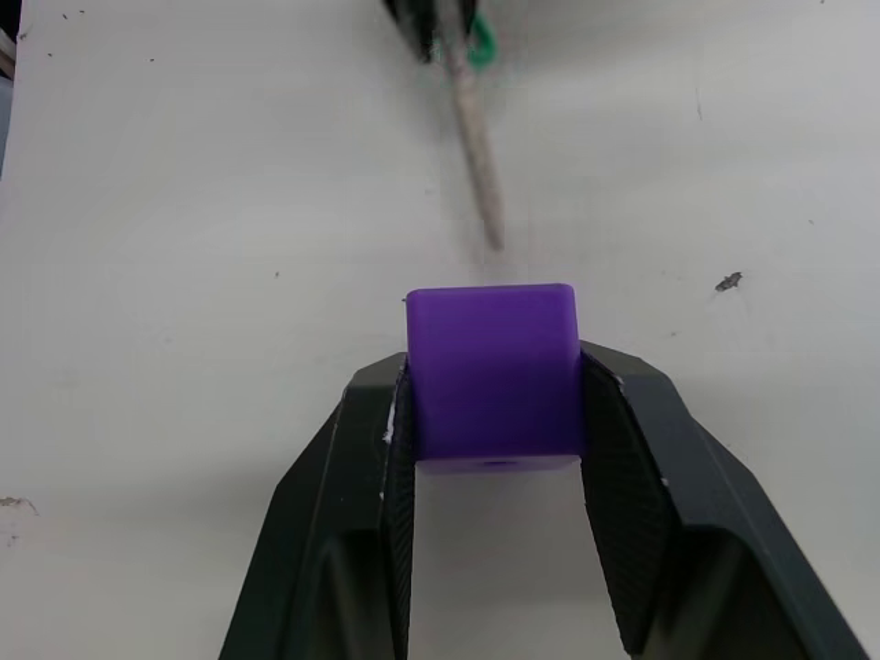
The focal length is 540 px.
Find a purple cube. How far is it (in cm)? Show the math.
Location: (492, 349)
Edges: (412, 382), (580, 373)
Apparent size = √((580 − 412)² + (382 − 373)²) = 168 px
Physical size ≈ 2.6 cm
Distance from the camera = focal length × physical size / apparent size = 540 × 2.6 / 168 = 8.4 cm
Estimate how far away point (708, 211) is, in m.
0.119
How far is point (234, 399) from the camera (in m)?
0.106
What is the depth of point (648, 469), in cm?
6.2
